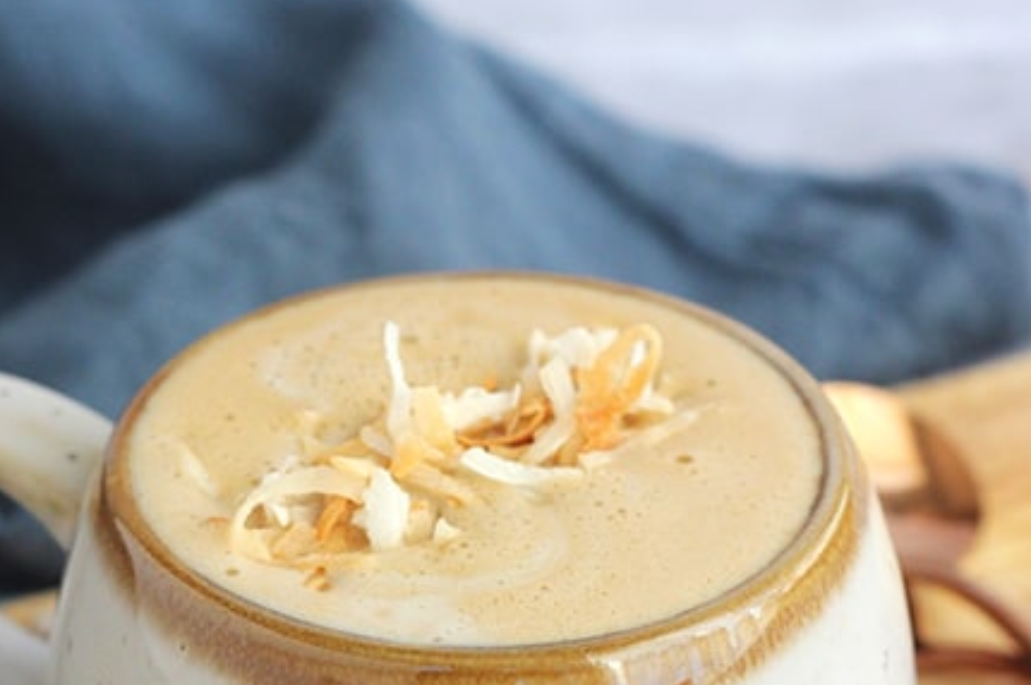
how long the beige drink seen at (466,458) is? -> approximately 3.1 in
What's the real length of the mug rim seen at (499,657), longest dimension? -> approximately 3.2 in
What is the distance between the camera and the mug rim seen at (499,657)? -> approximately 16.2 in
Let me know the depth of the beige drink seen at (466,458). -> approximately 17.3 in
